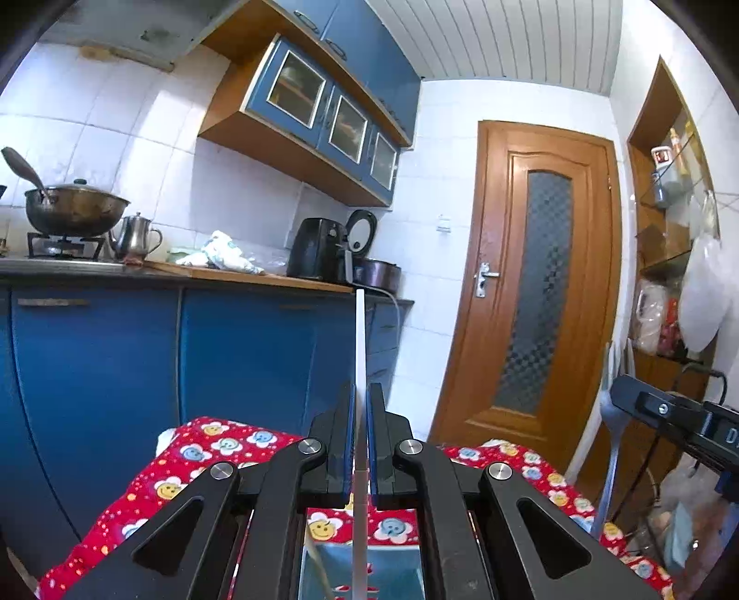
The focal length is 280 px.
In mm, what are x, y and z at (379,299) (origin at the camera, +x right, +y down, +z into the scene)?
(70, -74, 1236)

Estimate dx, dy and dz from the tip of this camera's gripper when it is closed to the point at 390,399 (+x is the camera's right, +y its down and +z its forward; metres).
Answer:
(0.162, 0.448, 1.488)

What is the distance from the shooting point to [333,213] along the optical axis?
5.239 feet

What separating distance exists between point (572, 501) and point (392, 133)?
172.9 cm

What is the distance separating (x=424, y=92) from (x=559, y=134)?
0.936 m

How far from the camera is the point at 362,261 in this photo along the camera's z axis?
4.644 feet

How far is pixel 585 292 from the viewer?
1099 millimetres

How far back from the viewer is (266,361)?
0.738 meters

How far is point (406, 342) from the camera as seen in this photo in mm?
1577

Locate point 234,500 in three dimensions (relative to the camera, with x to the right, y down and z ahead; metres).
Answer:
(-0.034, 0.048, 0.058)

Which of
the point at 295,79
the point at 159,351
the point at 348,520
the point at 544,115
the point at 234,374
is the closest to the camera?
the point at 348,520

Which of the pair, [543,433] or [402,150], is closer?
[543,433]

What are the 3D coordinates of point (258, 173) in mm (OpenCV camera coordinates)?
(-468, -640, 1105)

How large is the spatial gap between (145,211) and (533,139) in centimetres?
188.3

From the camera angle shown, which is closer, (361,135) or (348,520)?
(348,520)

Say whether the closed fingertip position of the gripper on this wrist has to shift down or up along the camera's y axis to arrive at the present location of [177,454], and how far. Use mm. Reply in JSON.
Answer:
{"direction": "down", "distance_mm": 130}

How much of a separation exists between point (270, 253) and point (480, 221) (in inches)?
42.39

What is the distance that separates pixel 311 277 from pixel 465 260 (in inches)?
31.79

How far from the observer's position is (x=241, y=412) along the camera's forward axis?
26.96 inches

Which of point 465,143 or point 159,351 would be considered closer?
point 159,351

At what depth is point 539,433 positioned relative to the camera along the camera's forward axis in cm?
119.7

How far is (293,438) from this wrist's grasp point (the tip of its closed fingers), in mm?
303

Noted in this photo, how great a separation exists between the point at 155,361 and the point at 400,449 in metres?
0.576

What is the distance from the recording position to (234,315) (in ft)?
2.026

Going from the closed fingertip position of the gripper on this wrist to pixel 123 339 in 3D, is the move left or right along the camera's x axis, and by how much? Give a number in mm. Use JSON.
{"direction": "left", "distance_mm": 444}

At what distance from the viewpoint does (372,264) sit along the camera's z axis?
4.586 ft

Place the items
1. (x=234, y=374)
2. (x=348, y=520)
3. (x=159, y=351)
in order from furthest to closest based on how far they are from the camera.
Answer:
(x=234, y=374) → (x=159, y=351) → (x=348, y=520)
